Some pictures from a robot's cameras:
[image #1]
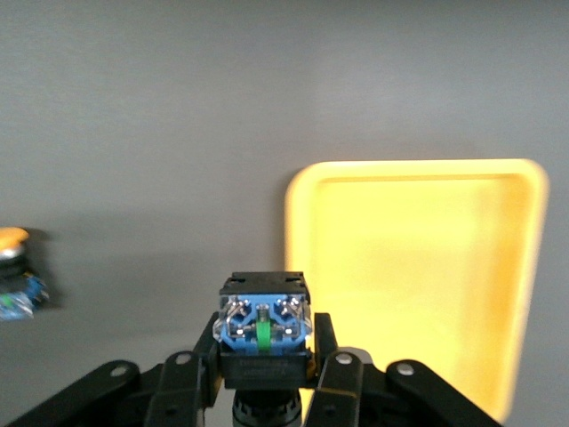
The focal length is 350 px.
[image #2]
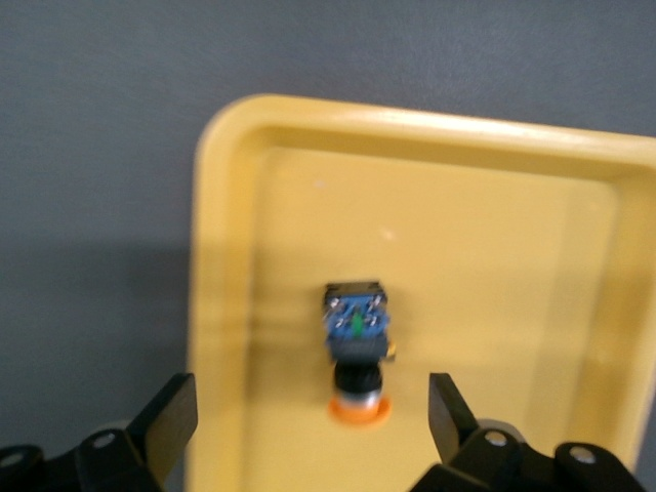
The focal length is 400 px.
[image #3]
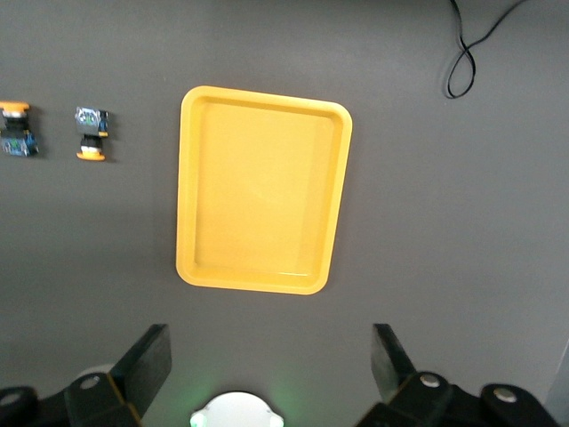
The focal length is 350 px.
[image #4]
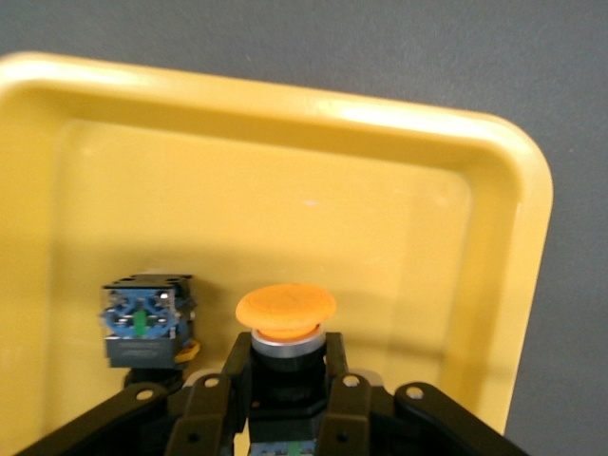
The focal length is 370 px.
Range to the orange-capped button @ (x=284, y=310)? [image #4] Close to 13.5 centimetres.
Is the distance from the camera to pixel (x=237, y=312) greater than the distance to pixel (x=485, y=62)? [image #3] Yes
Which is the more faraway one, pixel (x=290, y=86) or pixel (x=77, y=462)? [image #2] Farther: pixel (x=290, y=86)
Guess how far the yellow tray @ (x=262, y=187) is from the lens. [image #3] Roughly 58.9 centimetres from the viewpoint.
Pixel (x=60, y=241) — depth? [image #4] Roughly 19.5 centimetres.
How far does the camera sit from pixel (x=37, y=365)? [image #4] Close to 19.8 centimetres.
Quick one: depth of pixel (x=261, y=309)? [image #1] Close to 13.1 centimetres.
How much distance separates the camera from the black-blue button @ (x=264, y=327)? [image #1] I'd estimate 12.9 centimetres.
